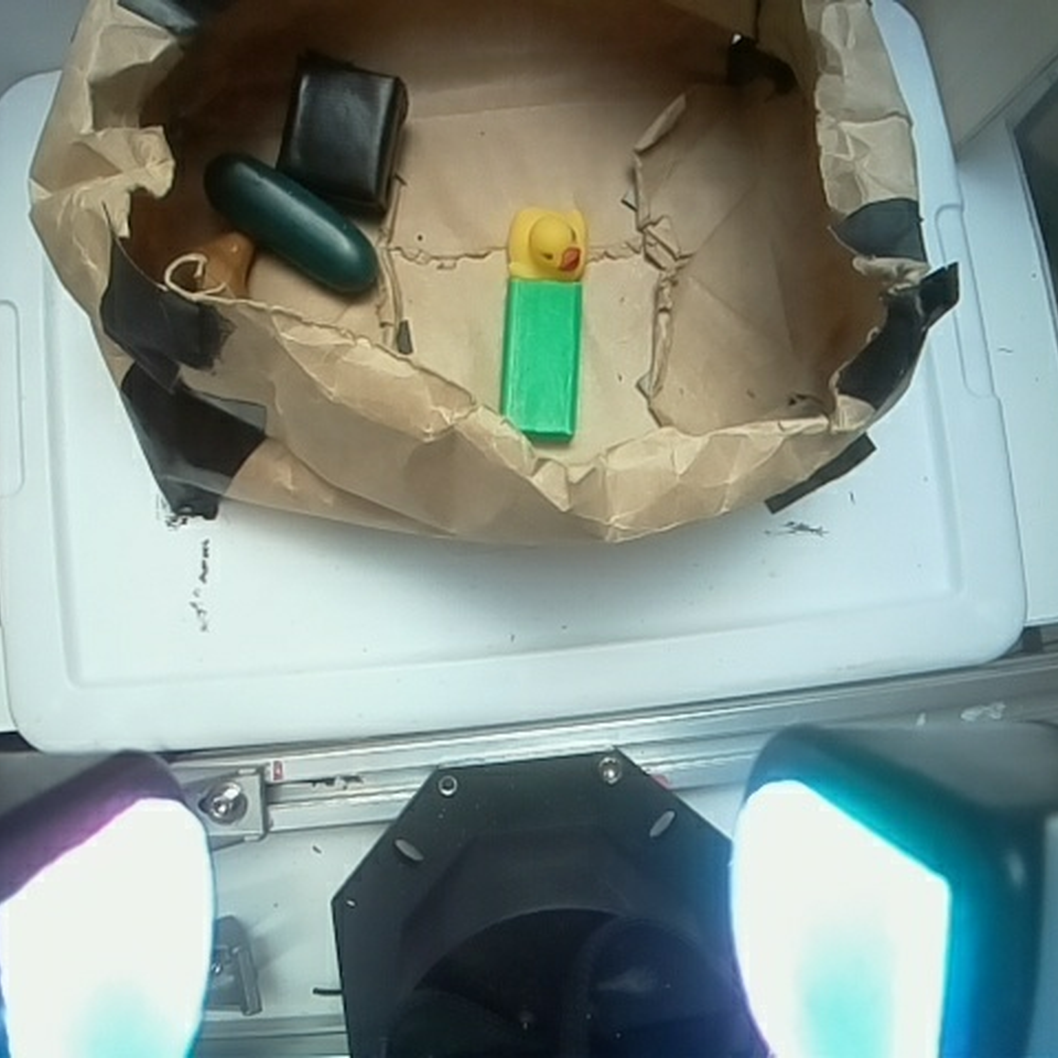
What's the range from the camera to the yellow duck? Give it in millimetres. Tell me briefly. Maybe 274 millimetres.
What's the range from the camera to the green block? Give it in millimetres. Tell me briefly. Maybe 282 millimetres.
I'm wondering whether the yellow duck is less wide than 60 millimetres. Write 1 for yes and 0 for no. 1
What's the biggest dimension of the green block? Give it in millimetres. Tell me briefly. 63 millimetres end to end.
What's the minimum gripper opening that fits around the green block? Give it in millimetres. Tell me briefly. Just about 29 millimetres.
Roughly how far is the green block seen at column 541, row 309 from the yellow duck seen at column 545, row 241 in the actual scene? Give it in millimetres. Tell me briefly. About 25 millimetres.
